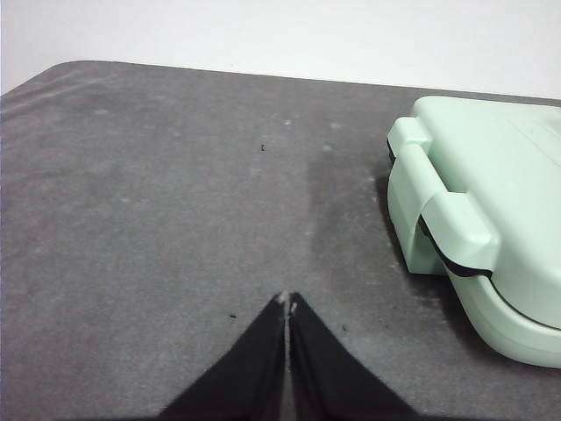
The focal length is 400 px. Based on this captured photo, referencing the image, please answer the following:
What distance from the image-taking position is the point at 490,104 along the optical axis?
1.210 ft

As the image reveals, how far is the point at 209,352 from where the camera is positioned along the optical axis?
0.236m

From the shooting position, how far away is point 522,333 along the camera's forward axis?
20.4 centimetres

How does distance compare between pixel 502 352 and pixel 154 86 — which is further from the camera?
pixel 154 86

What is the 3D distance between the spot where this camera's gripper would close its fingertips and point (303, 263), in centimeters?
18.2

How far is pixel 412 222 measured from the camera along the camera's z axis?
11.02 inches

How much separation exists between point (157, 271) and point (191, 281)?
26 mm

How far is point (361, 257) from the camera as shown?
12.39 inches

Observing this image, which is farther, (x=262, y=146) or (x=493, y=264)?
(x=262, y=146)

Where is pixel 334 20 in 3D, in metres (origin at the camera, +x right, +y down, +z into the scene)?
(0.075, -0.301, 0.631)

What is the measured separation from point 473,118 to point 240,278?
0.232 m

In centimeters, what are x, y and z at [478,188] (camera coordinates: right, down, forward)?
(11.8, -1.4, 24.7)

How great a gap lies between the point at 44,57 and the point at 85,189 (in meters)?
0.437

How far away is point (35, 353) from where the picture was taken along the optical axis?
8.89 inches

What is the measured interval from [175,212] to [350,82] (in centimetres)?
45.4

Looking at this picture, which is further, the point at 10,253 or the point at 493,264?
the point at 10,253

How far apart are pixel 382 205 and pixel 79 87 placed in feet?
1.505

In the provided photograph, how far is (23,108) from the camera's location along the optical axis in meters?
0.490

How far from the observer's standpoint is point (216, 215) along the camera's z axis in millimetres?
344

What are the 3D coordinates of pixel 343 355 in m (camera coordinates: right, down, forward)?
(0.012, 0.031, 0.084)

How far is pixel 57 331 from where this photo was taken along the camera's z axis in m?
0.238

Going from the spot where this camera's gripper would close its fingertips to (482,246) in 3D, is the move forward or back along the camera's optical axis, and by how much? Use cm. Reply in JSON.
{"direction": "forward", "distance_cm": 9.1}

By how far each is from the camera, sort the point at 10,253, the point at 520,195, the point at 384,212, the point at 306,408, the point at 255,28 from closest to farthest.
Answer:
1. the point at 306,408
2. the point at 520,195
3. the point at 10,253
4. the point at 384,212
5. the point at 255,28

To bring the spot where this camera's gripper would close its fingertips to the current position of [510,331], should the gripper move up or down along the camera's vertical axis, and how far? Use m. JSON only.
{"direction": "down", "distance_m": 0.033}

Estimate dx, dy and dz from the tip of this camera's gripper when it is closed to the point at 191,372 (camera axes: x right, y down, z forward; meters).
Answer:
(-0.055, 0.061, 0.101)

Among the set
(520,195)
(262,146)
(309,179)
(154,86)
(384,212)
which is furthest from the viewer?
(154,86)

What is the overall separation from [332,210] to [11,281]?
0.822 feet
